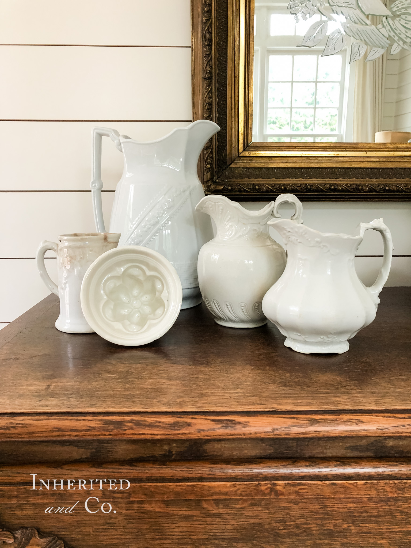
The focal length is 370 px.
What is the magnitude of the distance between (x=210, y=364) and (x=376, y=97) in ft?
2.57

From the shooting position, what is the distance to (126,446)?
39 cm

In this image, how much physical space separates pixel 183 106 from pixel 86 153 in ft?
0.90

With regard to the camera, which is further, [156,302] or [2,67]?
[2,67]

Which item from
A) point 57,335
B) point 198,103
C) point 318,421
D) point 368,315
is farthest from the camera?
point 198,103

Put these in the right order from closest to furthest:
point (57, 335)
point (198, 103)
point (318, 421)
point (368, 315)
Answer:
point (318, 421)
point (368, 315)
point (57, 335)
point (198, 103)

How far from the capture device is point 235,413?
1.26 ft

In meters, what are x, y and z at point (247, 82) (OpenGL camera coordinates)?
(0.10, 0.46, -0.89)

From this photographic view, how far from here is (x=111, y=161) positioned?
0.96 metres

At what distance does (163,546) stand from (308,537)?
150 millimetres

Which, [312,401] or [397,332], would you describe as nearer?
[312,401]

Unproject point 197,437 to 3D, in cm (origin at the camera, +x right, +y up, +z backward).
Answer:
(-1, -17, -37)

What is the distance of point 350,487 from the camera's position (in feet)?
1.25

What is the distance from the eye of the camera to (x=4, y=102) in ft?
3.05

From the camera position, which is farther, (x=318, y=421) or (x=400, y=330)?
(x=400, y=330)

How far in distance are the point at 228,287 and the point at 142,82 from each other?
62 centimetres

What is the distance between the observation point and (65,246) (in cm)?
61

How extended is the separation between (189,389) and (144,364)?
10 cm

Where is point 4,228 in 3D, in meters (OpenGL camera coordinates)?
(-0.53, 0.12, -0.98)

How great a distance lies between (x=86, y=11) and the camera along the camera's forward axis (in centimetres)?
90

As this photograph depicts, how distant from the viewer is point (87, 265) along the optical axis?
0.62m

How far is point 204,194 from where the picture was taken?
0.80 metres

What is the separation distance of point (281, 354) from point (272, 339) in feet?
0.22
